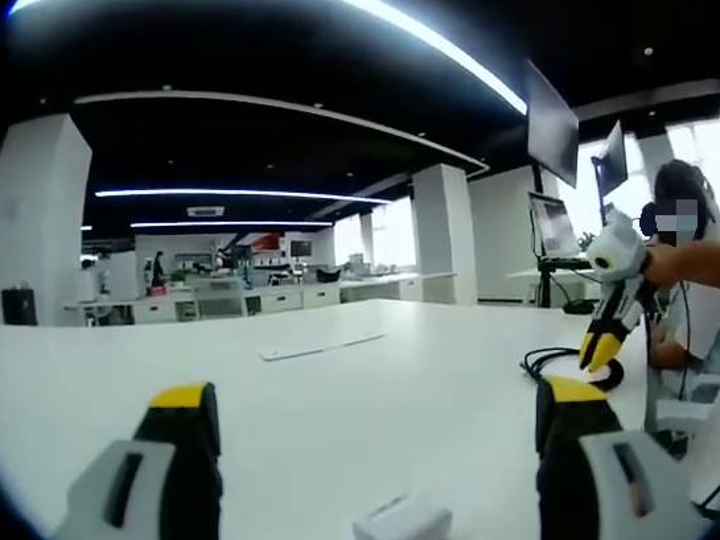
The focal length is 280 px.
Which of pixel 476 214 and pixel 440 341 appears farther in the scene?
pixel 476 214

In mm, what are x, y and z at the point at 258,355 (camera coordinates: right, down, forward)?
(-219, 185, 551)

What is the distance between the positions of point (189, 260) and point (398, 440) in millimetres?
7149

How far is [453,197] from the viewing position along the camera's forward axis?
184.40 inches

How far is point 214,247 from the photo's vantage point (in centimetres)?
627.7

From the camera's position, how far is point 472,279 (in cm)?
476.1

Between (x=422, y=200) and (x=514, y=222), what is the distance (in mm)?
1868

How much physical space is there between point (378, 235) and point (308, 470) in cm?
647.8

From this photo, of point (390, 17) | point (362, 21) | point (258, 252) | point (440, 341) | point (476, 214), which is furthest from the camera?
point (258, 252)

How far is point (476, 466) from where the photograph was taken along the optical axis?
0.17m

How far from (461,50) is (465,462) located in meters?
2.54

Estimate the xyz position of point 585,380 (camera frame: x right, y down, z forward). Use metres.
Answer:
(0.291, 0.151, 0.252)

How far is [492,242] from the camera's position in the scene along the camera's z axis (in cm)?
511.3

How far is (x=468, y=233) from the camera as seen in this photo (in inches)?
188.98

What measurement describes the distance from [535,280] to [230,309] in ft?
8.17

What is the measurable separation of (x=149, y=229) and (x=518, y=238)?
8353mm

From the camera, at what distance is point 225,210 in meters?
5.93

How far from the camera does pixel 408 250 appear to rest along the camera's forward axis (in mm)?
6016

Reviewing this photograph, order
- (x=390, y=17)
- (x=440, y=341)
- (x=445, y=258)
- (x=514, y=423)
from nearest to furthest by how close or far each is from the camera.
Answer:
(x=514, y=423)
(x=440, y=341)
(x=390, y=17)
(x=445, y=258)

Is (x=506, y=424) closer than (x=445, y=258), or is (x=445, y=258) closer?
(x=506, y=424)

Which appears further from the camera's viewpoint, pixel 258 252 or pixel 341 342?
pixel 258 252

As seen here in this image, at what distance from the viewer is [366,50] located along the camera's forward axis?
198.5 centimetres

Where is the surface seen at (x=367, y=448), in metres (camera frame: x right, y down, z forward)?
(0.006, 0.173, 0.230)
